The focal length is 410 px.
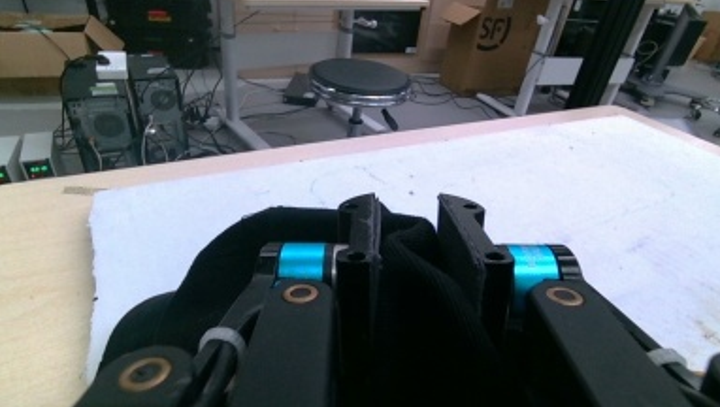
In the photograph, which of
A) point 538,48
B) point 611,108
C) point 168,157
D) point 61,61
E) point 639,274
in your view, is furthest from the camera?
point 538,48

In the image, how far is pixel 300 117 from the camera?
2.11 meters

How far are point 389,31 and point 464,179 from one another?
2.62 m

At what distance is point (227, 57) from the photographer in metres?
1.67

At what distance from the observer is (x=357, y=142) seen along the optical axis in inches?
20.12

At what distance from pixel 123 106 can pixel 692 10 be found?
12.110ft

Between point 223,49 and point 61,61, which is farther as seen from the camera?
point 61,61

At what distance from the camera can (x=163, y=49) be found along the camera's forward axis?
8.052 feet

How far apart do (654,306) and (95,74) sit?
154.6 centimetres

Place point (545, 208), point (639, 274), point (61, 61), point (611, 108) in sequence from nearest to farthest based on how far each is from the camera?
1. point (639, 274)
2. point (545, 208)
3. point (611, 108)
4. point (61, 61)

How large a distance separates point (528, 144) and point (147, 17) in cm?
249.0

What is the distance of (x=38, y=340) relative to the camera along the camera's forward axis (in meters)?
0.25

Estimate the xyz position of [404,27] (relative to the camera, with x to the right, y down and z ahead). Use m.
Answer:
(0.307, -1.214, 2.827)

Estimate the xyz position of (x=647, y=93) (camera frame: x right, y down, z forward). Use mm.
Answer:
(2228, -854, 3114)

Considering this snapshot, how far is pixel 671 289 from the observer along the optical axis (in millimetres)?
333

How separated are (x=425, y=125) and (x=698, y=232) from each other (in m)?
1.87

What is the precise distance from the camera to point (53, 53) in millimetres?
1895

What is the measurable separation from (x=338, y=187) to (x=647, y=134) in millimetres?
534

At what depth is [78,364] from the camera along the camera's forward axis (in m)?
0.24

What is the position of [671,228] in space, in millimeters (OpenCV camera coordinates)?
(320, 26, 409)

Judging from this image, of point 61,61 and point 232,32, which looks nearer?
point 232,32

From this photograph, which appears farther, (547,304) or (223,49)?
(223,49)

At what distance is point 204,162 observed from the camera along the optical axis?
44.5 cm
